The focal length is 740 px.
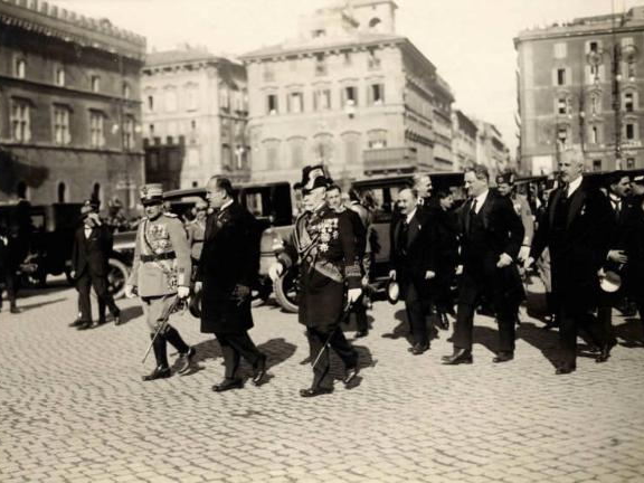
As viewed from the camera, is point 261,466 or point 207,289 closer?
point 261,466

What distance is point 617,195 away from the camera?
9.21 metres

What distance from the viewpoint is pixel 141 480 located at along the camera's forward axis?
4637 mm

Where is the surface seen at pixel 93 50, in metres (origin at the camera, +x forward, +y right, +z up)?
(48.30, -14.87, 12.40)

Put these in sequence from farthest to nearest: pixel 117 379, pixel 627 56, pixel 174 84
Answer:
pixel 174 84
pixel 627 56
pixel 117 379

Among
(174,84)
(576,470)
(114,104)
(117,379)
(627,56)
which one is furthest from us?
(174,84)

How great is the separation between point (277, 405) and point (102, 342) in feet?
15.7

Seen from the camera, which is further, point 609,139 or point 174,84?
point 174,84

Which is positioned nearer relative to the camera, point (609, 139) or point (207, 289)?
point (207, 289)

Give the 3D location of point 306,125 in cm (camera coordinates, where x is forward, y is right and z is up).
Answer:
(6012, -122, 936)

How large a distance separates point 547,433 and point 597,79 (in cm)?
2884

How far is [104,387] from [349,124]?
5257 cm

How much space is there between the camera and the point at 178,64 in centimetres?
6790

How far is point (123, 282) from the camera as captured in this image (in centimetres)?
1528

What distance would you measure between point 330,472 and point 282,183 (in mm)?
9979

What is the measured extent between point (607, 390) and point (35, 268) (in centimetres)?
1415

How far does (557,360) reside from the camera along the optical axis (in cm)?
768

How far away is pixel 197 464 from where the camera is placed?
490 centimetres

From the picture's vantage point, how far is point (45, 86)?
44.5 m

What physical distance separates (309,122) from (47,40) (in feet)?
72.7

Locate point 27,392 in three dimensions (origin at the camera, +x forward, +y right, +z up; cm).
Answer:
(734, -291, -150)

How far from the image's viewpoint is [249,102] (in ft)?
203

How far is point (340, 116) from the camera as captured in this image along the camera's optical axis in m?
59.3
